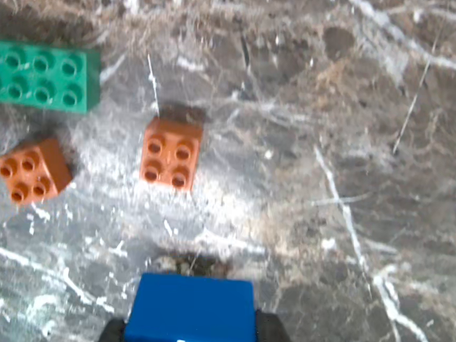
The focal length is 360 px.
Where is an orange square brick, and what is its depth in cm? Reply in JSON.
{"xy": [171, 148], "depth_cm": 20.2}
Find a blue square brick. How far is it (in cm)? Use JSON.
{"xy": [192, 338], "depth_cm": 8.4}
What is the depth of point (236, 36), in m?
0.20
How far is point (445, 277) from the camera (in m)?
0.22
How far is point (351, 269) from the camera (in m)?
0.23
